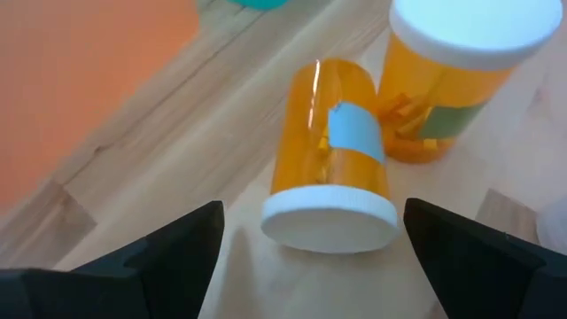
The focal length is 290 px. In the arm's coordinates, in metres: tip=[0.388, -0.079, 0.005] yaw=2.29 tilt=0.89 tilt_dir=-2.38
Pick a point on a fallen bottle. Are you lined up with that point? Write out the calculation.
Fallen bottle: at (330, 168)
Spot straight below the gripper: (312, 212)
Offset right in the picture ≈ 0.005 m
Offset up in the picture ≈ 0.004 m
Picture right, in the arm's axes = (cos(yaw), sin(yaw)) = (cos(2.29), sin(2.29)) = (-0.659, 0.752)
Picture up, in the arm's axes = (-sin(yaw), cos(yaw)) = (-0.752, -0.659)
Move = offset right × picture right + offset up × picture up = 0.005 × (-0.659, 0.752) + 0.004 × (-0.752, -0.659) = (-0.006, 0.001) m
New position = tip + move = (0.388, -0.079) + (-0.006, 0.001) = (0.382, -0.078) m
Length of the move = √((-0.006)² + 0.001²) = 0.006 m
Lined up (within 0.02 m)? 0.006 < 0.02, so yes
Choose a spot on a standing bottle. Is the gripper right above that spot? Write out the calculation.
Standing bottle: at (456, 80)
Spot straight below the gripper: (312, 212)
Offset right in the picture ≈ 0.043 m
Offset up in the picture ≈ 0.026 m
Picture right, in the arm's axes = (cos(yaw), sin(yaw)) = (cos(2.29), sin(2.29)) = (-0.659, 0.752)
Picture up, in the arm's axes = (-sin(yaw), cos(yaw)) = (-0.752, -0.659)
Move = offset right × picture right + offset up × picture up = 0.043 × (-0.659, 0.752) + 0.026 × (-0.752, -0.659) = (-0.048, 0.015) m
New position = tip + move = (0.388, -0.079) + (-0.048, 0.015) = (0.340, -0.064) m
Length of the move = √((-0.048)² + 0.015²) = 0.050 m
Lined up (within 0.02 m)? 0.050 ≥ 0.02, so no
